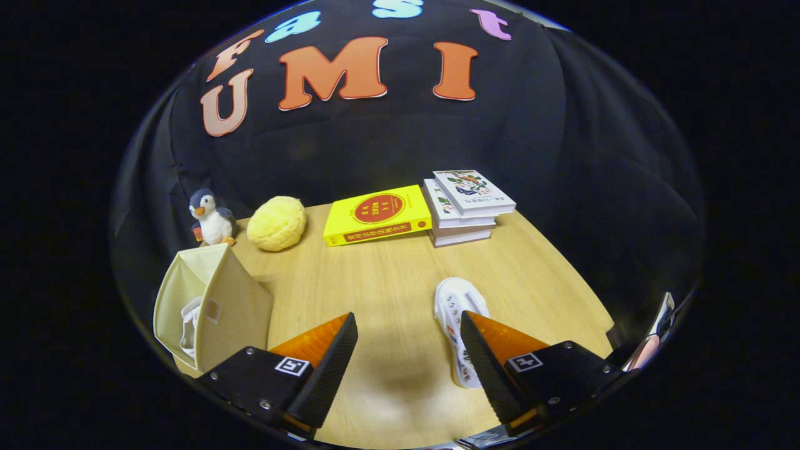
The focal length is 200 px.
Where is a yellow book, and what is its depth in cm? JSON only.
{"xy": [390, 213], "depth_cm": 50.4}
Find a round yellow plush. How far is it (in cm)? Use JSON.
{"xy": [276, 225], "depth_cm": 41.7}
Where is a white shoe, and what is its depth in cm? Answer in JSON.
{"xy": [457, 297], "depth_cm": 29.9}
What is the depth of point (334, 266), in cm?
43.6
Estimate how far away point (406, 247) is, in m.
0.490
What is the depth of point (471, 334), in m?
0.111
